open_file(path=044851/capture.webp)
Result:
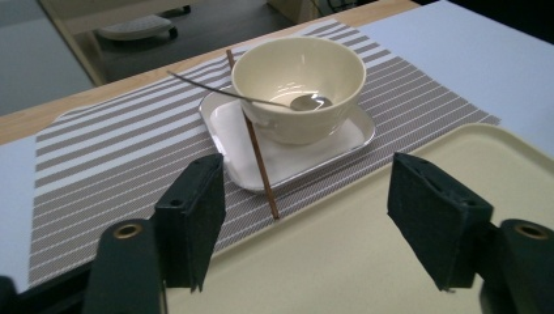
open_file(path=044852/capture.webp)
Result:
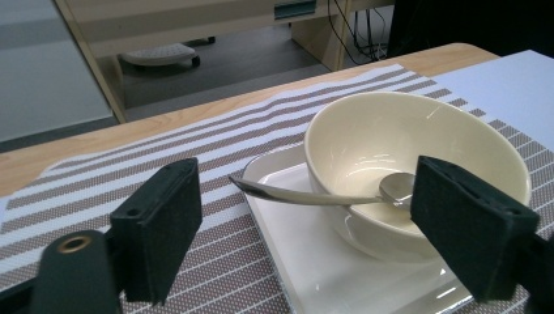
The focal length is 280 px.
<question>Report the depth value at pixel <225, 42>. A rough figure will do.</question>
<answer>Close to 1970 mm.</answer>
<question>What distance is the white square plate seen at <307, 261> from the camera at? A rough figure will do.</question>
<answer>186 mm or so.</answer>
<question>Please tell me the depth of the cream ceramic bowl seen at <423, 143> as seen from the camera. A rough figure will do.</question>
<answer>It's roughly 210 mm from the lens.</answer>
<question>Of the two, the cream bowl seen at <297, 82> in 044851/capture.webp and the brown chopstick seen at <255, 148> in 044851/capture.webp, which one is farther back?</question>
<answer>Probably the cream bowl.</answer>
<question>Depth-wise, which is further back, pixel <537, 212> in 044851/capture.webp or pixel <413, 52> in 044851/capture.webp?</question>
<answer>My answer is pixel <413, 52> in 044851/capture.webp.</answer>
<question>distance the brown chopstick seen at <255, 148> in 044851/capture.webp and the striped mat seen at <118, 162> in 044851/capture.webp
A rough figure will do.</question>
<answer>That's roughly 146 mm.</answer>
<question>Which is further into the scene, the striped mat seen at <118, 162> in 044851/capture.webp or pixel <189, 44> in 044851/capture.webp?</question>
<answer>I'd go with pixel <189, 44> in 044851/capture.webp.</answer>
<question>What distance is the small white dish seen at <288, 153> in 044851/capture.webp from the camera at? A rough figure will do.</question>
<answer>Estimated at 280 mm.</answer>
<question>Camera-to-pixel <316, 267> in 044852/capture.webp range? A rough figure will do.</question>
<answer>182 mm or so.</answer>
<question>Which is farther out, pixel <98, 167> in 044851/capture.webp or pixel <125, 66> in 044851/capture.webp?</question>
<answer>My answer is pixel <125, 66> in 044851/capture.webp.</answer>
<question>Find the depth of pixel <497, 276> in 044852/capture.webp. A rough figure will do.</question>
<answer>Approximately 65 mm.</answer>
